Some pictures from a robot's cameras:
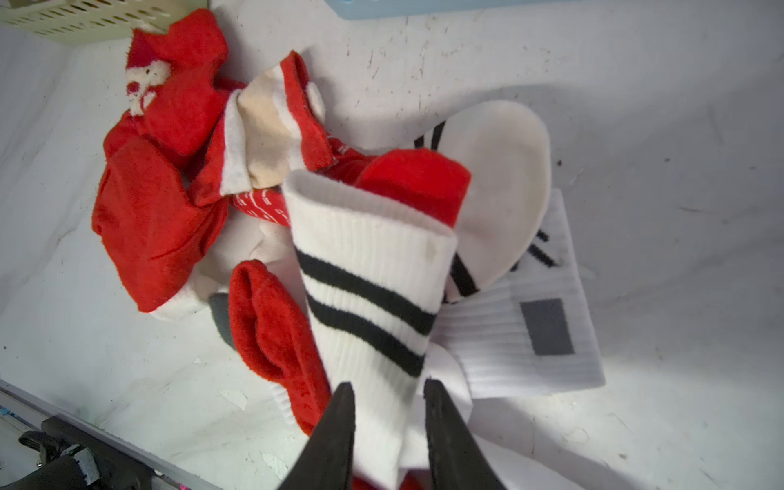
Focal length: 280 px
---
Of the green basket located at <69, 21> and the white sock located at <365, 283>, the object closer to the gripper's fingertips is the white sock.
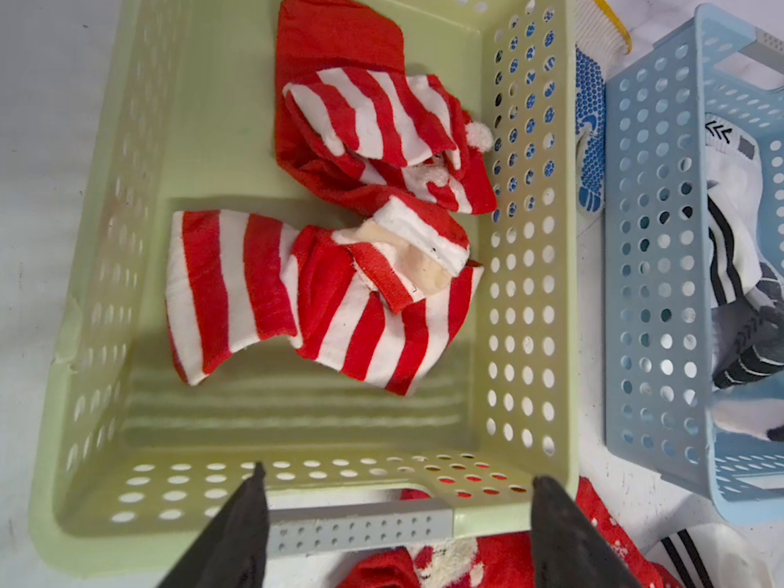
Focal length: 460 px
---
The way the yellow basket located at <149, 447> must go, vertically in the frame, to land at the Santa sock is up.
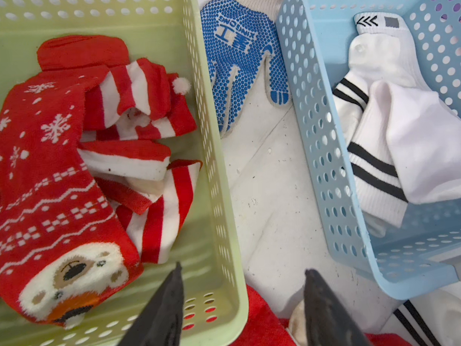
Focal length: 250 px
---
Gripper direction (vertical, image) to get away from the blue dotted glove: down.
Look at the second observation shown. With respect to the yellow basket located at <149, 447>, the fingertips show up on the right side of the frame.
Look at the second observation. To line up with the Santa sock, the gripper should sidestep left.
